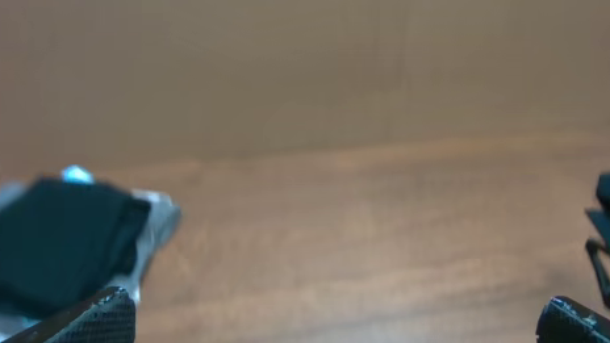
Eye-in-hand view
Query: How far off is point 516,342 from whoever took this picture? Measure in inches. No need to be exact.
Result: The depth is 23 inches.
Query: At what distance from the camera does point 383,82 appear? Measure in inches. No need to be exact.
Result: 35 inches.
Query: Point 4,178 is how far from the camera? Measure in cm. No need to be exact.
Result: 89 centimeters, roughly.
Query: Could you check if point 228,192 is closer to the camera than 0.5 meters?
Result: No
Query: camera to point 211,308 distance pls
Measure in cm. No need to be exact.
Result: Maybe 65 centimeters.
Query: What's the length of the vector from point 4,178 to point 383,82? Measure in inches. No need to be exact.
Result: Around 31 inches.
